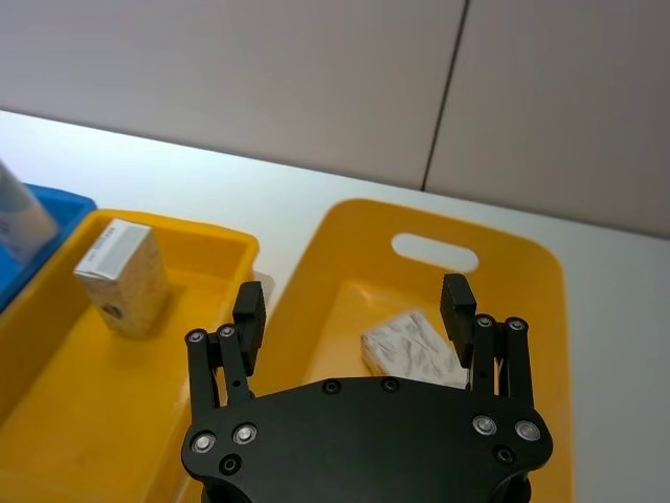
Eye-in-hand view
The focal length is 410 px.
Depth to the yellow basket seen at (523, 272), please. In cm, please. 36 centimeters
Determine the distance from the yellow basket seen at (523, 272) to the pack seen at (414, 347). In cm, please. 14 centimeters
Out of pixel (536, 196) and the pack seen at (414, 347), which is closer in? the pack seen at (414, 347)
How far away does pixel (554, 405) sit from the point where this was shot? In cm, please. 28 centimeters
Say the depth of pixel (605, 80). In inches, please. 15 inches
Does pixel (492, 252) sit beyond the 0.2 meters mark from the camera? yep
